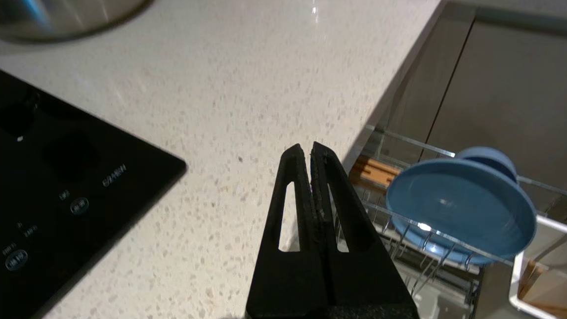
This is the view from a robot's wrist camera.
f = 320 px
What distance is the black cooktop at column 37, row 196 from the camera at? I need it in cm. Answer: 22.9 centimetres, roughly.
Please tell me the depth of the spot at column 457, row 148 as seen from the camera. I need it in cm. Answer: Looks like 71.0 centimetres.
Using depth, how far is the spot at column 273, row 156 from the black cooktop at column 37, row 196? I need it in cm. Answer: My estimate is 17.4 centimetres.
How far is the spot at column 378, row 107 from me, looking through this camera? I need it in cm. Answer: The spot at column 378, row 107 sits about 28.0 centimetres away.
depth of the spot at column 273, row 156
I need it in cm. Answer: Roughly 24.5 centimetres.
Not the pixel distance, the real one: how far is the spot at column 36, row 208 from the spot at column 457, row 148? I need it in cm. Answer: They're about 74.2 centimetres apart.
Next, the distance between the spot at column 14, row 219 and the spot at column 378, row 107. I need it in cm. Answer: 28.9 centimetres
